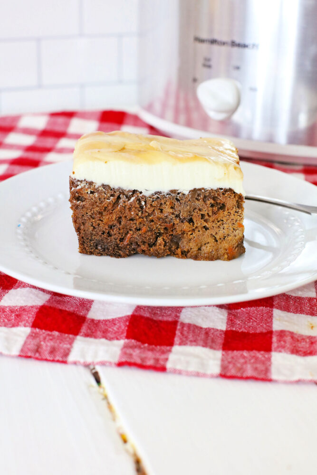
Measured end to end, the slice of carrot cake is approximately 8.6 cm.
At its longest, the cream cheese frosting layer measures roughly 8.0 cm.
